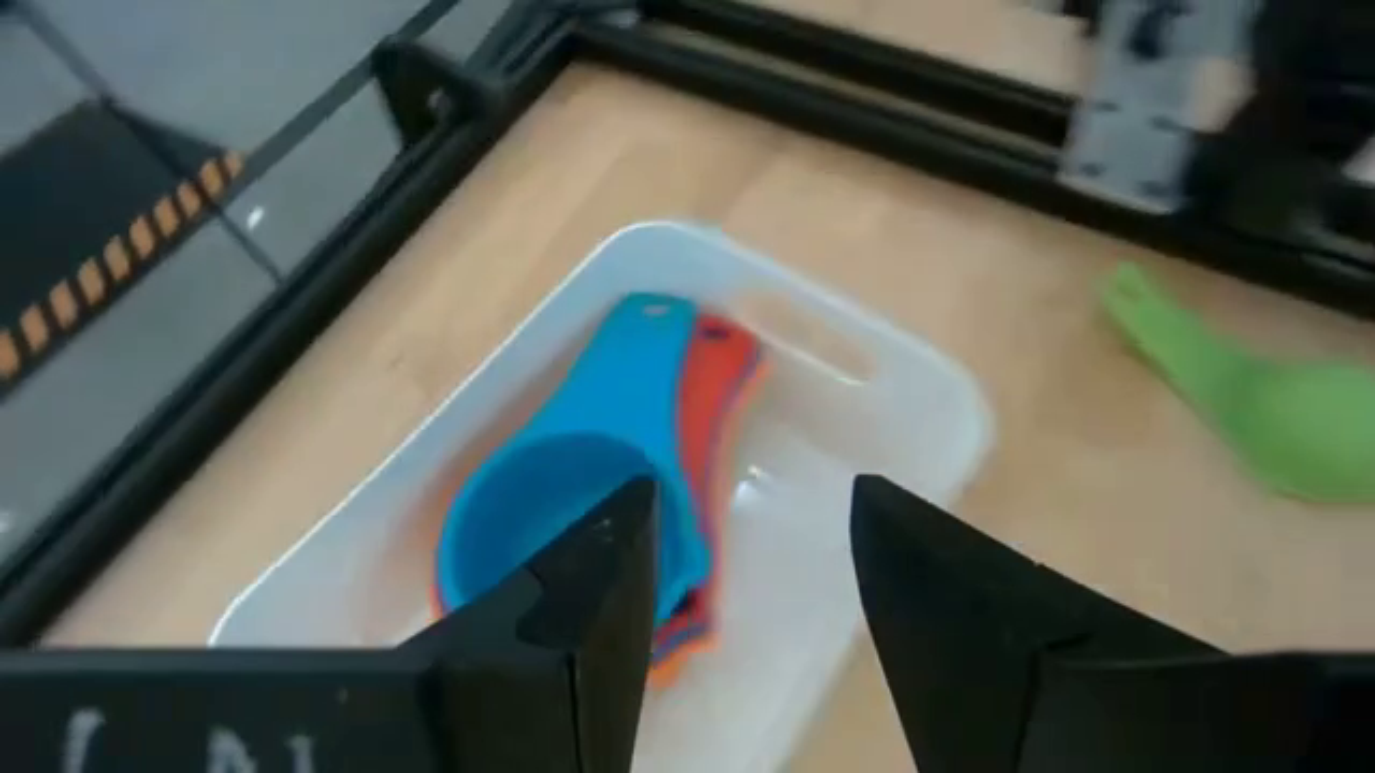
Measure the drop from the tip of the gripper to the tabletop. 15.0 centimetres
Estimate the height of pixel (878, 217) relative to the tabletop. 0.0 centimetres
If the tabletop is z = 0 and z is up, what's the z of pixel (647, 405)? 7.1 centimetres
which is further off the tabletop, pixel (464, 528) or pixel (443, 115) pixel (464, 528)
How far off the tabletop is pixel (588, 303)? 6.5 centimetres
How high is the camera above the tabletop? 25.5 centimetres
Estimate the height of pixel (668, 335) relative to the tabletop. 6.6 centimetres
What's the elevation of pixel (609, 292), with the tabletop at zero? 6.4 centimetres
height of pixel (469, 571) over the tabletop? 6.6 centimetres
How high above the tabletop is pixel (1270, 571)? 0.0 centimetres
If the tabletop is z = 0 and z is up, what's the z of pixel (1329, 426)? 1.9 centimetres
